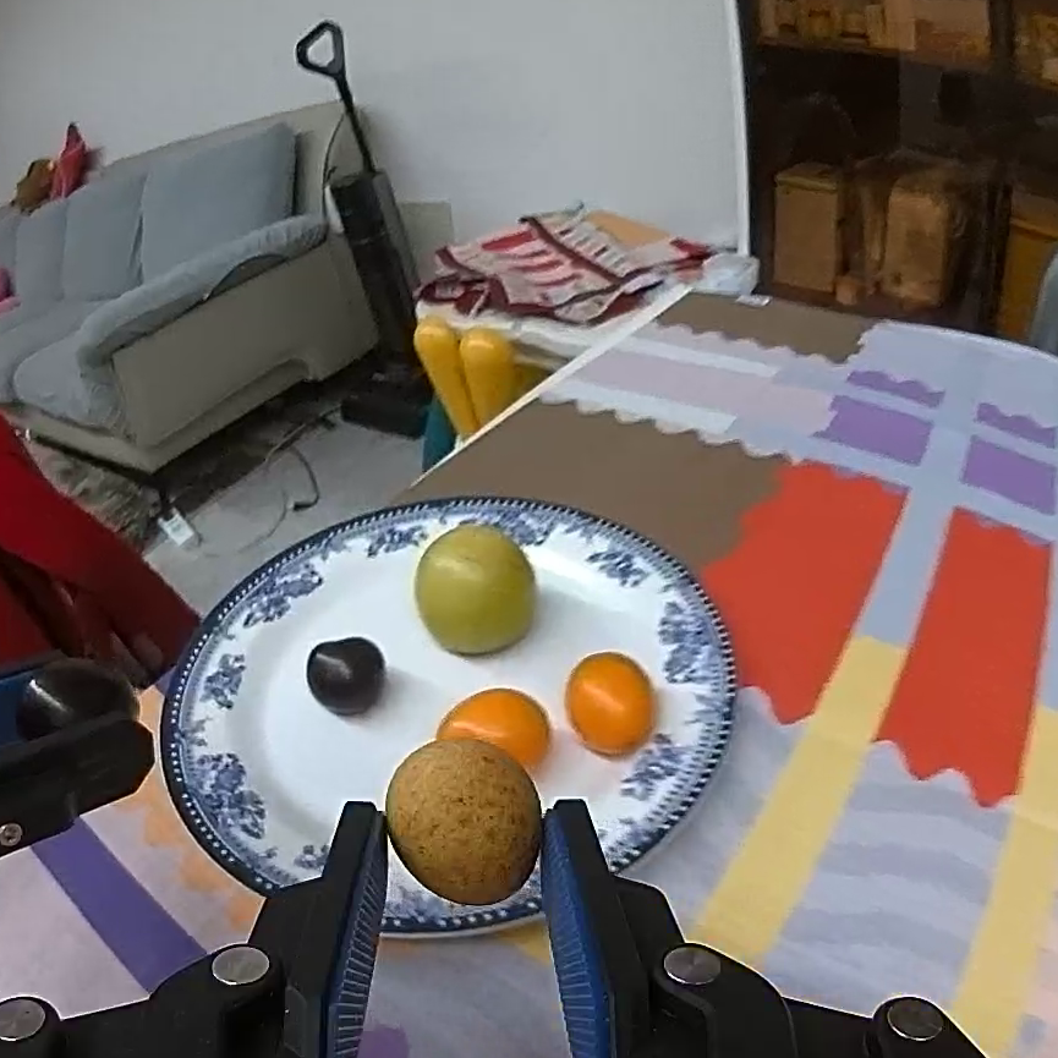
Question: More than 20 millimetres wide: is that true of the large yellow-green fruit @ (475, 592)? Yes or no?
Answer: yes

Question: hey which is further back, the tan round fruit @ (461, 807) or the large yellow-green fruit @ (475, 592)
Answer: the large yellow-green fruit

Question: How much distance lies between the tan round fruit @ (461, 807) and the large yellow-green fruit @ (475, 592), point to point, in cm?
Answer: 17.2 centimetres

